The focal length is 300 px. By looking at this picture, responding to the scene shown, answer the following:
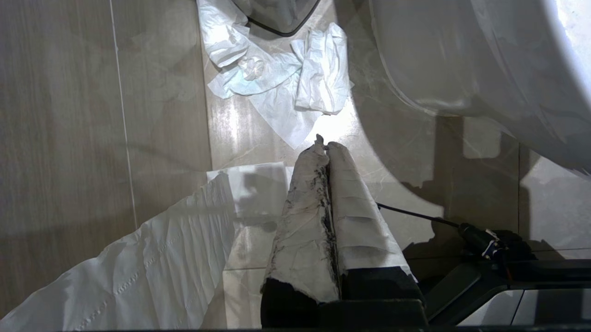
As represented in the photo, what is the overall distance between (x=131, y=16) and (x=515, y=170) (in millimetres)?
722

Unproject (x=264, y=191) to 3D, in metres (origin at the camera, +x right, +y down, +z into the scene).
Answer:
(-0.068, 0.043, 0.625)

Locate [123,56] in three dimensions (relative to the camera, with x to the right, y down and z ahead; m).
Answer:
(-0.194, -0.128, 0.329)

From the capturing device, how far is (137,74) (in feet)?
1.16

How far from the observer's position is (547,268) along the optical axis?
397 mm

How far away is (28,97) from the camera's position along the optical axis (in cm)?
20.9

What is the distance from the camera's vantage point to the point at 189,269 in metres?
0.25

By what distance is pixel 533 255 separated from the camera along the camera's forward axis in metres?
0.45

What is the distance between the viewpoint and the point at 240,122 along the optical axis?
1.999 feet

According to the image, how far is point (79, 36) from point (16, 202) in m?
0.16

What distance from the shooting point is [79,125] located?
256 mm

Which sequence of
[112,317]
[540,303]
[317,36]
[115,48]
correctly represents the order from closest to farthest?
[112,317] → [115,48] → [540,303] → [317,36]

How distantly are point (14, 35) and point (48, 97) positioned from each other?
4.4 centimetres

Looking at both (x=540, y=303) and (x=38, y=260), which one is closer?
(x=38, y=260)

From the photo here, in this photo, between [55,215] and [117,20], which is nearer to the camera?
[55,215]

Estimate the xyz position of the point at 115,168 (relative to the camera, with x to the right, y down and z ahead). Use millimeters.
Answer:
(-186, -3, 303)

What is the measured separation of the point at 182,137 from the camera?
1.563 feet

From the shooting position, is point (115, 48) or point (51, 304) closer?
point (51, 304)

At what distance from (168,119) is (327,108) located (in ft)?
0.94

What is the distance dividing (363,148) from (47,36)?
508 mm

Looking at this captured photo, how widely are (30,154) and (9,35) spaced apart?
80mm

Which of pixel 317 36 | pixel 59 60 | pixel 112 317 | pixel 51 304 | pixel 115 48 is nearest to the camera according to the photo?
pixel 51 304

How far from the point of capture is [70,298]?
0.12 metres
